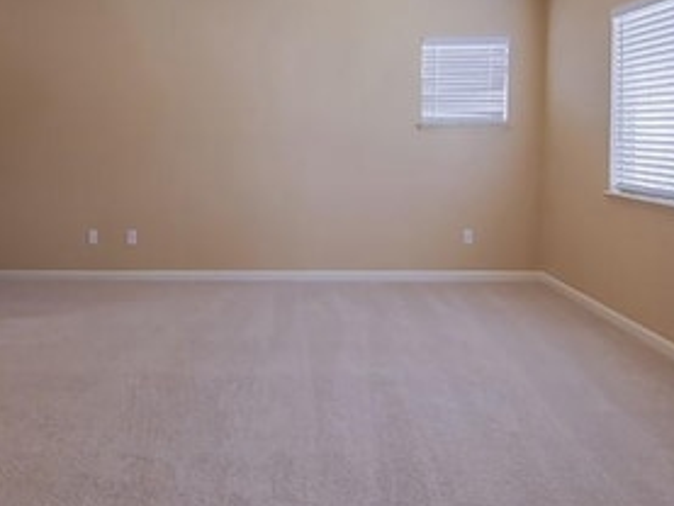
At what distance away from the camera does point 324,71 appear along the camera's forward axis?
5.06 m

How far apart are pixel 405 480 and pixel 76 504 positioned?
119 centimetres

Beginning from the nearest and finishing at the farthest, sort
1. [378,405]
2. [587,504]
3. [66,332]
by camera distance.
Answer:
[587,504], [378,405], [66,332]

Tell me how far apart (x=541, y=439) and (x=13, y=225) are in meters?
4.20

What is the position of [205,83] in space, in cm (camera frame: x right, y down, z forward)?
(-113, -143, 491)

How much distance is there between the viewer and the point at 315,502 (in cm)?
231

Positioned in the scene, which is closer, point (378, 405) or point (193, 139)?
point (378, 405)

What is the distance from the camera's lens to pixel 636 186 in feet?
14.3

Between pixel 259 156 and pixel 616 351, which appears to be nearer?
pixel 616 351

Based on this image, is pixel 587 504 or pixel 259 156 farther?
pixel 259 156

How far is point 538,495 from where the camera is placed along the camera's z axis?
8.25 feet

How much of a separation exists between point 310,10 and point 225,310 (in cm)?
255

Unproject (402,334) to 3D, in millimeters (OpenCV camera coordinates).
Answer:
(351, 476, 4136)

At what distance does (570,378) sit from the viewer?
361 centimetres

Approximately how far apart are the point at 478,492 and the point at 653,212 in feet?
7.94

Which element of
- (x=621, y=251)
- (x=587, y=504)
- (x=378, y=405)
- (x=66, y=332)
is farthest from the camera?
(x=621, y=251)

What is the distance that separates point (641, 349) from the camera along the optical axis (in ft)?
13.6

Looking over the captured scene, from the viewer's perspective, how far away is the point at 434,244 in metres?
5.46

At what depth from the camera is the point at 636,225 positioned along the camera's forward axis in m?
4.32

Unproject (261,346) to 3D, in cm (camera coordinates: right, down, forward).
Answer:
(-49, 54, 375)

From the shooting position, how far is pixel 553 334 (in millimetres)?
4309

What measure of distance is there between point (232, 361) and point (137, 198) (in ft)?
7.01

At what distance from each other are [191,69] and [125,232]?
1.50 metres
